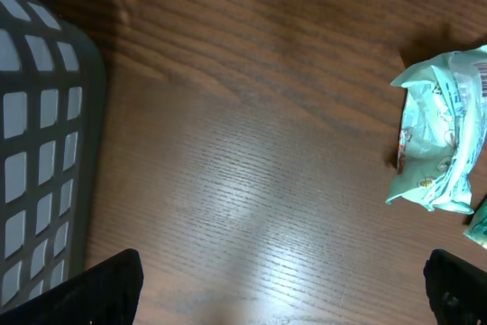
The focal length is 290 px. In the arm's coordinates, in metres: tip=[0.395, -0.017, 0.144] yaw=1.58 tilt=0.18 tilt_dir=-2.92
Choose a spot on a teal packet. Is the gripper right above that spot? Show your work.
Teal packet: at (451, 82)
Going straight down, the gripper lands at: (287, 153)
Error right in the image ≈ 0.102 m
Error up in the image ≈ 0.058 m
Image right, in the arm's axes = (cos(yaw), sin(yaw)) = (cos(1.58), sin(1.58)) = (-0.009, 1.000)
Image up, in the arm's axes = (-sin(yaw), cos(yaw)) = (-1.000, -0.009)
Move = error right × image right + error up × image up = 0.102 × (-0.009, 1.000) + 0.058 × (-1.000, -0.009) = (-0.059, 0.101) m
New position = tip + move = (0.395, -0.017) + (-0.059, 0.101) = (0.336, 0.084) m
Distance to move = √((-0.059)² + 0.101²) = 0.117 m
Lined up (within 0.02 m)? 0.117 ≥ 0.02, so no
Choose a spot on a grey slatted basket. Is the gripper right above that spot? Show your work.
Grey slatted basket: at (48, 71)
Going straight down, the gripper lands at: (287, 153)
Error right in the image ≈ -0.131 m
Error up in the image ≈ 0.061 m
Image right, in the arm's axes = (cos(yaw), sin(yaw)) = (cos(1.58), sin(1.58)) = (-0.009, 1.000)
Image up, in the arm's axes = (-sin(yaw), cos(yaw)) = (-1.000, -0.009)
Move = error right × image right + error up × image up = -0.131 × (-0.009, 1.000) + 0.061 × (-1.000, -0.009) = (-0.060, -0.132) m
New position = tip + move = (0.395, -0.017) + (-0.060, -0.132) = (0.335, -0.149) m
Distance to move = √((-0.060)² + (-0.132)²) = 0.145 m
Lined up (within 0.02 m)? 0.145 ≥ 0.02, so no
